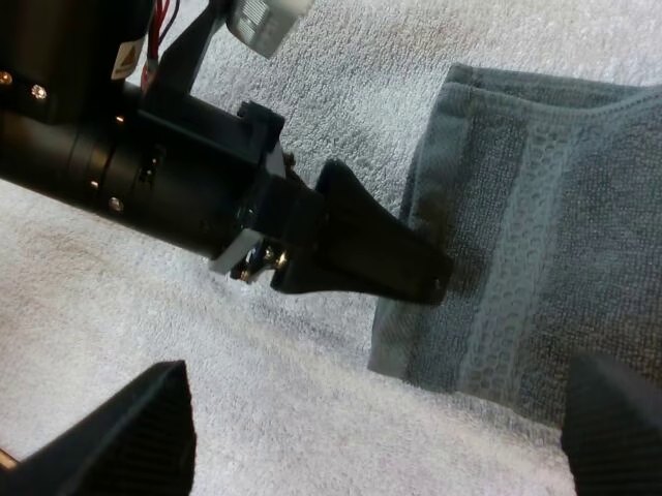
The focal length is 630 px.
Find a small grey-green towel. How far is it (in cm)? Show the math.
Position in the image: (534, 183)
Edges: (512, 407), (547, 76)
Apparent size = sqrt((547 - 512)^2 + (407 - 76)^2) = 333 px
Physical size ≈ 16.2 cm
Distance = focal length * physical size / apparent size = 630 * 16.2 / 333 = 30.6 cm
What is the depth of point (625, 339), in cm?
27.7
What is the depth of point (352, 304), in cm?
34.2
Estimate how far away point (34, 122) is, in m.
0.20
